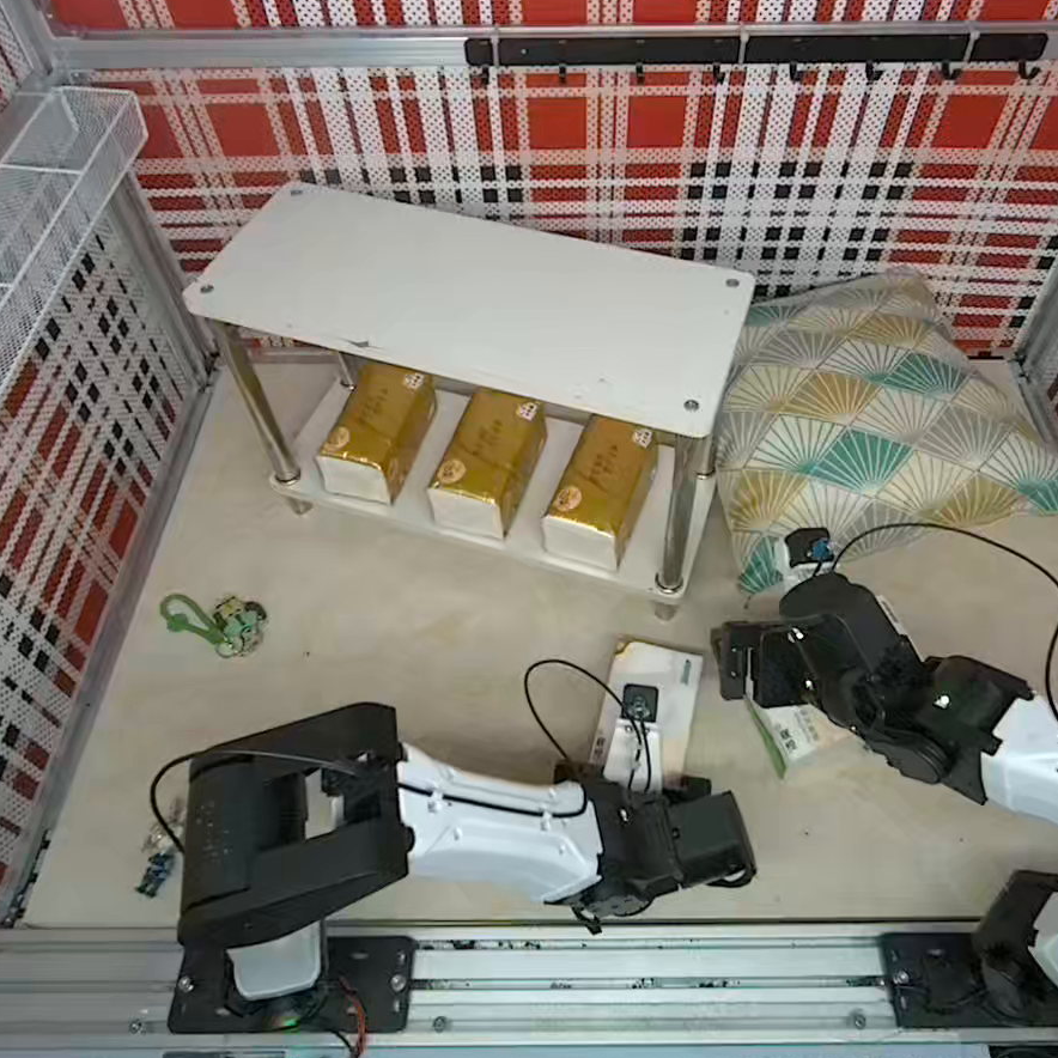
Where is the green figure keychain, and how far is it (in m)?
(235, 627), 0.954 m
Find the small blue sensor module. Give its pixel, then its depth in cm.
(160, 839), 47.9 cm
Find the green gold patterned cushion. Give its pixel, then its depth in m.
(856, 408), 0.953 m
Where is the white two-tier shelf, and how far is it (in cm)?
(548, 401), 74.3 cm
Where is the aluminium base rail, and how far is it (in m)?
(658, 1025), 0.743 m
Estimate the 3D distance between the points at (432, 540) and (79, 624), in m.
0.41
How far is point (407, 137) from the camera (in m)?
1.02
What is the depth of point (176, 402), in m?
1.24
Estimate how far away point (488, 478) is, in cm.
93.9
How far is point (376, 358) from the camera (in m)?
0.77
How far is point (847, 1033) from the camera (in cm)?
73.0
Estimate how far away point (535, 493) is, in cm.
101.0
